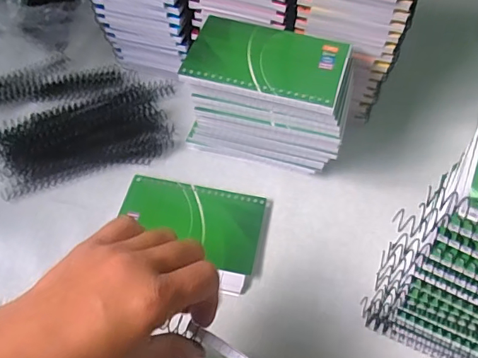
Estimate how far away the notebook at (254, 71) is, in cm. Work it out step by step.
Opposite edges: (190, 48), (342, 82)
Real span ~ 13.3 cm
Span in the image = sqrt((342 - 190)**2 + (82 - 48)**2) = 156 px
Focal length ~ 460 px
Distance from the camera = focal length * real span / span in the image = 460 * 13.3 / 156 = 39.2 cm
